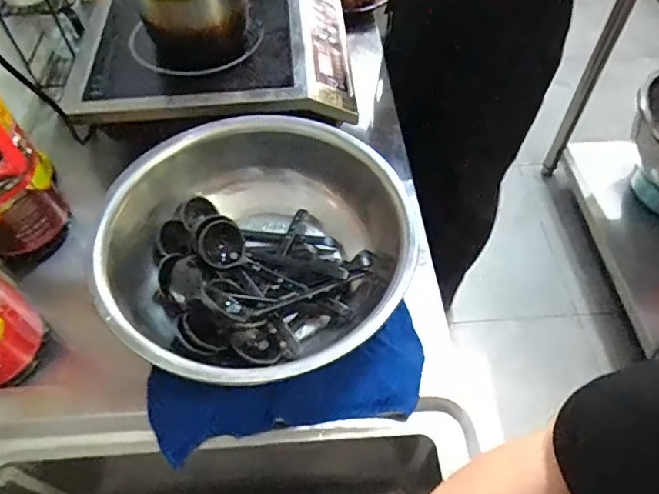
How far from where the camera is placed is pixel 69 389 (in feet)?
2.174

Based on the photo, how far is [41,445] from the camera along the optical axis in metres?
0.534

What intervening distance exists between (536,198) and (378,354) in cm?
118.6

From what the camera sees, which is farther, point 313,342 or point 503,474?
point 313,342

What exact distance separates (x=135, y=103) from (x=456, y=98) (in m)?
0.601

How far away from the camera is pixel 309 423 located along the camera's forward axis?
1.805 ft

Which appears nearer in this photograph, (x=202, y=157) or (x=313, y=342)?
(x=313, y=342)

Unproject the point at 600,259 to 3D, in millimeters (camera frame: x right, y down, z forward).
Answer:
(801, 38, 1543)

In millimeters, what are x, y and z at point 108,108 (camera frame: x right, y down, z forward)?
(-308, -193, 726)

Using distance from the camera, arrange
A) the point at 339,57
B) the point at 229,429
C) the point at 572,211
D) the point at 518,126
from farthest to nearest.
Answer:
1. the point at 572,211
2. the point at 518,126
3. the point at 339,57
4. the point at 229,429

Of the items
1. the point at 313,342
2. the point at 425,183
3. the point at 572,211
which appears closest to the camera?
the point at 313,342

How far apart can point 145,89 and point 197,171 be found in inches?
7.38

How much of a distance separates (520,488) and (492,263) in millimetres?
1225

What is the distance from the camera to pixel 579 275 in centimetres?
152.5

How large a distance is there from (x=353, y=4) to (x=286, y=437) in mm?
847

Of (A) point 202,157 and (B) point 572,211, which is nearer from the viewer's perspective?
(A) point 202,157

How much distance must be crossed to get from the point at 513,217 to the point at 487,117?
571mm

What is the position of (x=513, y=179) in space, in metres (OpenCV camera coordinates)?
(0.565, -0.207, 1.602)

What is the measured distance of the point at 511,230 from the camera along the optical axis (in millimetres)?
1526

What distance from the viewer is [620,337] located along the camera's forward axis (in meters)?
1.470

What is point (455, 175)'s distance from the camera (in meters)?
1.185

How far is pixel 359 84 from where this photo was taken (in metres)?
0.918

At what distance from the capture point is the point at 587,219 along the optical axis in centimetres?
155.7
